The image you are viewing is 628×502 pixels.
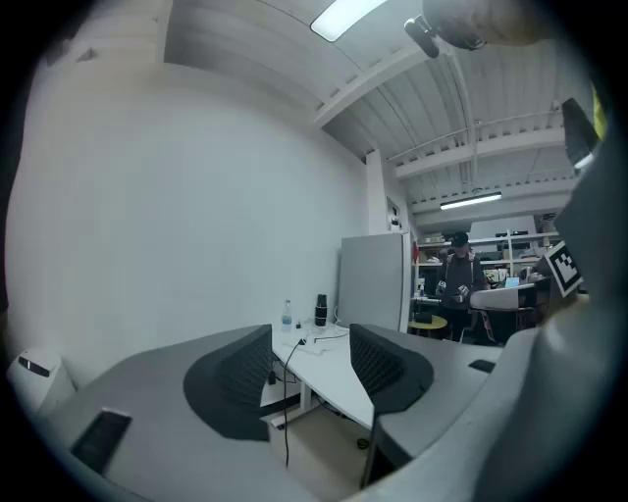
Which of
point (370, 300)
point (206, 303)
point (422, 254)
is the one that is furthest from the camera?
point (422, 254)

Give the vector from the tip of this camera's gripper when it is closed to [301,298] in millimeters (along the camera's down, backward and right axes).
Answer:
(301, -974, -101)

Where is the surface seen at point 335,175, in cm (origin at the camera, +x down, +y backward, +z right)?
(-79.8, -143.1, 21.8)

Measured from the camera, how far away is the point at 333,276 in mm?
1309

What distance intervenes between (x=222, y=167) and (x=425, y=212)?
4.114m

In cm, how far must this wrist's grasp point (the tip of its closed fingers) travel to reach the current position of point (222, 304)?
85.8

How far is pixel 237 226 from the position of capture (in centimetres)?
83.1

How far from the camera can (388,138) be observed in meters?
1.590

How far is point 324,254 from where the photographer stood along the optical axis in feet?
4.131

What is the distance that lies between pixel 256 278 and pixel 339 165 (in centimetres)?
143.4

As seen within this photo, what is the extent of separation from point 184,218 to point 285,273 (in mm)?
701

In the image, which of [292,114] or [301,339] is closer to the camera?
[301,339]

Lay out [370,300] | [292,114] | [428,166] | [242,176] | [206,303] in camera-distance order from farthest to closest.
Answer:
[428,166] → [292,114] → [370,300] → [242,176] → [206,303]

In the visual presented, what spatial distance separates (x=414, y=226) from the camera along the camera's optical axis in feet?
10.551

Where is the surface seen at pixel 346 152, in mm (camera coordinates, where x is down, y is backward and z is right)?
(-1246, -1634, 411)

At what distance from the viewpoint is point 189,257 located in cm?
65.2

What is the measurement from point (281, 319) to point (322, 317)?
330 millimetres

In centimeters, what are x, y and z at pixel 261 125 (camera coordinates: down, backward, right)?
(-101.6, -93.6, -42.0)

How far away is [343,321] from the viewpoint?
3.656ft

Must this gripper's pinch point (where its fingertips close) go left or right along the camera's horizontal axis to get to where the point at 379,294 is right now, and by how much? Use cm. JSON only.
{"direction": "right", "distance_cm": 45.0}

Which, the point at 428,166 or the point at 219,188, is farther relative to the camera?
the point at 428,166

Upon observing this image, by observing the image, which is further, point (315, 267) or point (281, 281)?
point (315, 267)

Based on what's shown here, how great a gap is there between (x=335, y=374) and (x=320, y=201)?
1.226m

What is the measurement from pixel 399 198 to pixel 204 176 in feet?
7.824

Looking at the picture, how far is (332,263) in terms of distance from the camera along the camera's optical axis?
1310 millimetres

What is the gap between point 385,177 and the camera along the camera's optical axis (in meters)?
1.731

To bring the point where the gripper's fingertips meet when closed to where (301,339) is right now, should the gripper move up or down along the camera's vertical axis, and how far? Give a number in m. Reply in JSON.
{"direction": "down", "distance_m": 0.431}
